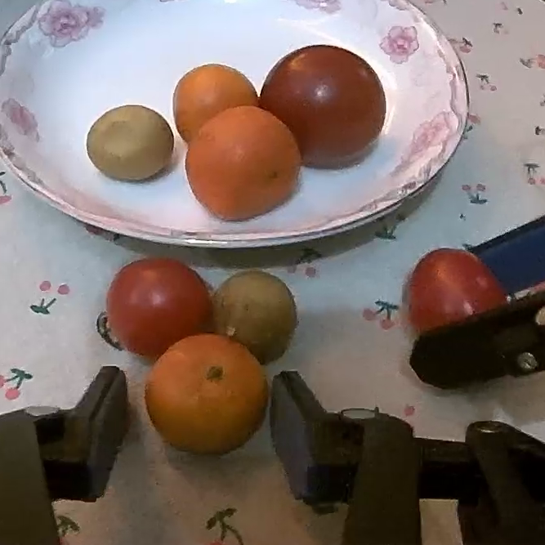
**Question:** On a slide of this picture viewed from its reverse side, which way from the big dark red tomato at column 323, row 104 is the small orange at column 205, row 392, left or right?
**Answer:** right

**Question:** Suppose the small brown fruit at column 130, row 142 is dragged straight away from the big dark red tomato at column 323, row 104. Which way does it move in the camera's view, right or left?
**Answer:** left

**Question:** If this photo were flipped upside down, would the small orange at column 205, row 392 appear above the small brown fruit at column 130, row 142?
**Answer:** yes

**Question:** If the white plate at column 112, row 1 were slid sideways to the nearer side edge of the photo, which edge would it reach, left or right?
**Answer:** left

**Question:** If you stood beside the camera facing the same way as the lens, which side is the small brown fruit at column 130, row 142 on, left or right?
**Answer:** left

